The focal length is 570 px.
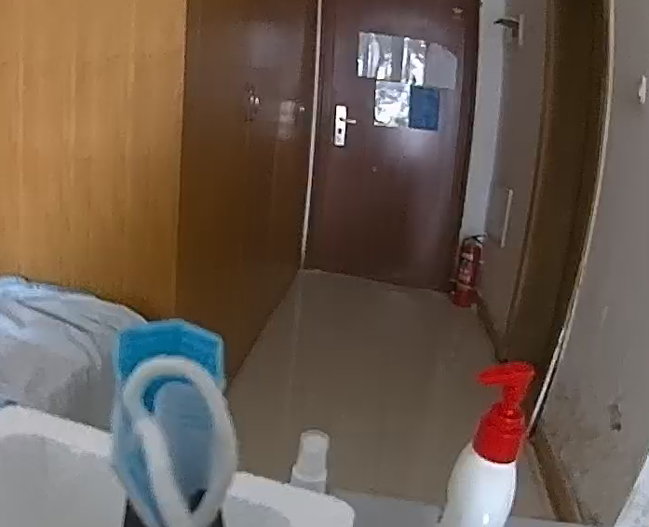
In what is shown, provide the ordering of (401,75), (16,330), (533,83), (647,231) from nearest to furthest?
(16,330)
(647,231)
(533,83)
(401,75)

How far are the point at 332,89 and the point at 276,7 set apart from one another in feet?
4.785

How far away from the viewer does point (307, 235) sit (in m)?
3.892

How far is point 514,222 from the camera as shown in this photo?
117.60 inches

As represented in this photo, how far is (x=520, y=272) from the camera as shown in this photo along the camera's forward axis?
271.7cm

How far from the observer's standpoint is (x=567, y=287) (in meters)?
2.297

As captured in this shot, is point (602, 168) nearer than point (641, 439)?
No

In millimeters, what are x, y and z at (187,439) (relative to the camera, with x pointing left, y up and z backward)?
(23, -29, -91)

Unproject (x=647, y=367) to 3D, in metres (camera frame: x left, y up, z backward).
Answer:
(-0.890, -0.226, -1.346)

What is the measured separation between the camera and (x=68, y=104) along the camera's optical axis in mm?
1287

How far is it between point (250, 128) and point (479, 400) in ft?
4.810

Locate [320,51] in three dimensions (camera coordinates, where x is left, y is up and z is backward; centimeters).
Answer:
(-3.9, 139.3, -360.5)

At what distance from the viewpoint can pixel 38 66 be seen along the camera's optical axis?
1.264 metres

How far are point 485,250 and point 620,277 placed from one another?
197.4 centimetres

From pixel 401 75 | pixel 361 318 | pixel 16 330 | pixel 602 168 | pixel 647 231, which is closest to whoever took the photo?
pixel 16 330

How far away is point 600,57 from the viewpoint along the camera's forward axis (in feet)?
6.827

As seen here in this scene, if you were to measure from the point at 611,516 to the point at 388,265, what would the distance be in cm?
267.3

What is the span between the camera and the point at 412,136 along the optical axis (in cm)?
367.8

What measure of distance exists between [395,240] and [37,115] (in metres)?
2.818

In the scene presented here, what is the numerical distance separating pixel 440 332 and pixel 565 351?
1.170 m

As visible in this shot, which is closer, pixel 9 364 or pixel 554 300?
pixel 9 364

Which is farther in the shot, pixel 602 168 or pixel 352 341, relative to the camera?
pixel 352 341

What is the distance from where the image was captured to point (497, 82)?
353.8cm
